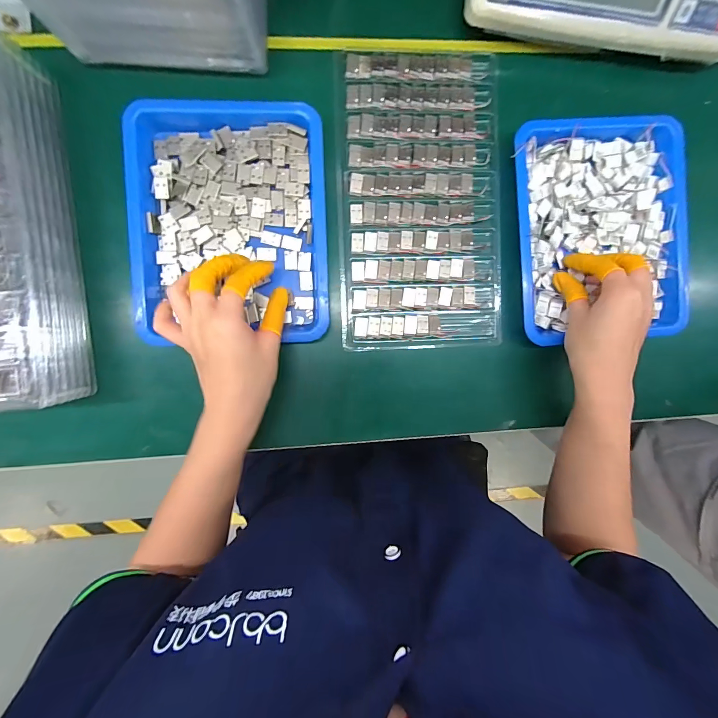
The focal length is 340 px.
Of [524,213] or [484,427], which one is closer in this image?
[524,213]

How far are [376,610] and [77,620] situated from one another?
23.7cm

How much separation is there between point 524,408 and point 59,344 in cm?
44.5

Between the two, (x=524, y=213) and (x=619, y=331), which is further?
(x=524, y=213)

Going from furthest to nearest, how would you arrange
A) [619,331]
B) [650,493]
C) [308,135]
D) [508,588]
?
[650,493] → [308,135] → [619,331] → [508,588]

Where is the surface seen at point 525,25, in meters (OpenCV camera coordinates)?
(0.157, -0.314, 0.300)

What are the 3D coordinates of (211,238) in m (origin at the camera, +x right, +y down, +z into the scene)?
(-0.139, -0.116, 0.324)

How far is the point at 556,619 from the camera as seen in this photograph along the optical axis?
0.19 metres

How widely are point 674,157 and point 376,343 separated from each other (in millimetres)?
349

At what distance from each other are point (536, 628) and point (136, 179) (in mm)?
437

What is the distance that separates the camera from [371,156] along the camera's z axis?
0.33 metres

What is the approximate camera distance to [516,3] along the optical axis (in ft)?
0.95

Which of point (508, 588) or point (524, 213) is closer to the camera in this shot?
point (508, 588)

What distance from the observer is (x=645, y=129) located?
31.7 cm

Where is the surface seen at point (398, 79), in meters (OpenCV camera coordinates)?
(0.040, -0.273, 0.319)

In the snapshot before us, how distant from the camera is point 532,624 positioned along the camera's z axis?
0.600 ft

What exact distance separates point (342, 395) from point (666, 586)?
0.964 ft

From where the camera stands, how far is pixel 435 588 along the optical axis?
0.644 ft

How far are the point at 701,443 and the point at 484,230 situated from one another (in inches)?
18.50

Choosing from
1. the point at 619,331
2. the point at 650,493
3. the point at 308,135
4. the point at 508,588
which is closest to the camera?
the point at 508,588

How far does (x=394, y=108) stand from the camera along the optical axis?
0.32 metres

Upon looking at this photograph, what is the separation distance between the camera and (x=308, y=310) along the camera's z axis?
339mm

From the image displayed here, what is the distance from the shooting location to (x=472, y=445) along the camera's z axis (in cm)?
57.5
